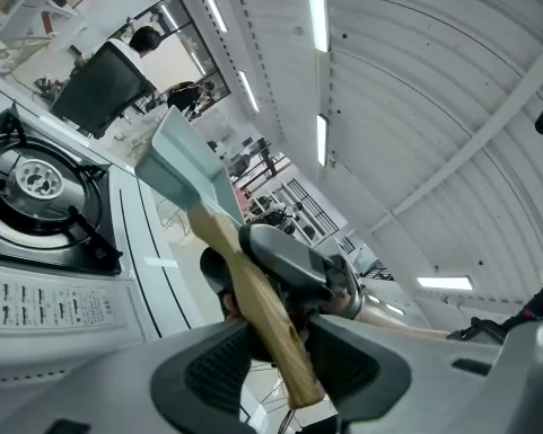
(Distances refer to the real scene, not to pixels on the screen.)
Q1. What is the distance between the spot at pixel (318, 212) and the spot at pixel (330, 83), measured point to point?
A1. 269.7cm.

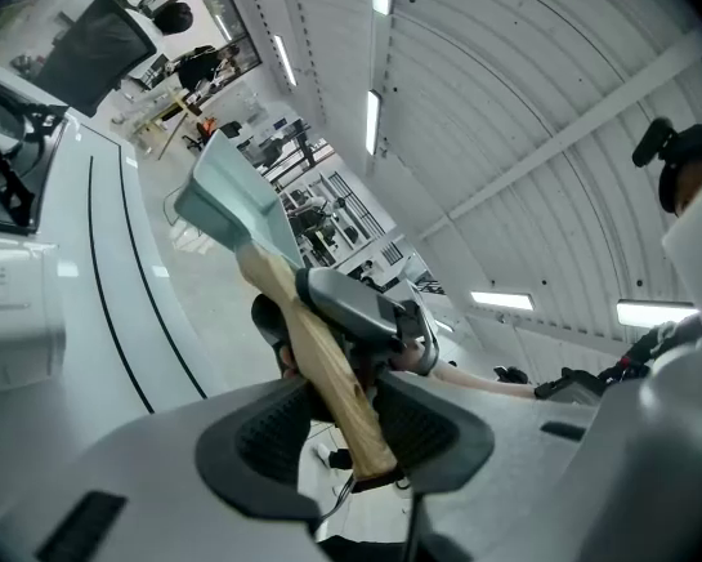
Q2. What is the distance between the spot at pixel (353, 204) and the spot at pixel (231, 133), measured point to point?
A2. 290.8cm.

